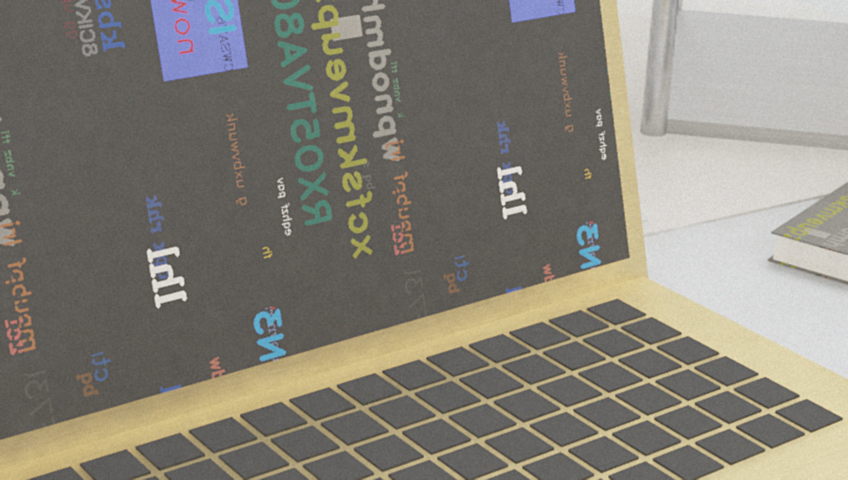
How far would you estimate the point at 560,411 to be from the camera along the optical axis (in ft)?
1.79

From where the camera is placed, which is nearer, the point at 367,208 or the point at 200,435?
the point at 200,435

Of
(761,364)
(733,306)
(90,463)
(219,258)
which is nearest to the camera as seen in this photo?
(90,463)

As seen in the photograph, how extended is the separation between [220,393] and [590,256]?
0.17 meters

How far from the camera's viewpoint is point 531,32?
60.9cm

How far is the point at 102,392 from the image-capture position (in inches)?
20.31

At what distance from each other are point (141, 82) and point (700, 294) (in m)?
0.26

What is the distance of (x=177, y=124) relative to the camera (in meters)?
0.53

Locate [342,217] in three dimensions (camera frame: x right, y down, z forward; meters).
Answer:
(-0.028, -0.008, 0.565)

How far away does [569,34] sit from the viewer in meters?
0.62

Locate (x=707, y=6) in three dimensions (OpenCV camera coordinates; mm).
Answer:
(189, -156, 1087)

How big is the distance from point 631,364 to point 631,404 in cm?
2.9

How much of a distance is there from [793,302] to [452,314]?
0.506 ft

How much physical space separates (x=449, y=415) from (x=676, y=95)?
38.8 centimetres

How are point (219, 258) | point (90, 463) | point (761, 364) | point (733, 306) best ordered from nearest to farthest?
1. point (90, 463)
2. point (219, 258)
3. point (761, 364)
4. point (733, 306)

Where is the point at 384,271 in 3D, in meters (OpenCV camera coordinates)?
(-0.014, 0.011, 0.576)

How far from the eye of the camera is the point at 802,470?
0.52 meters

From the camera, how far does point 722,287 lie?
0.67m

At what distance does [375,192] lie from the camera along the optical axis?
0.57m

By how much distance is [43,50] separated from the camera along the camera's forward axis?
49.8cm

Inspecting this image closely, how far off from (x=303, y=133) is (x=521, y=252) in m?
0.10
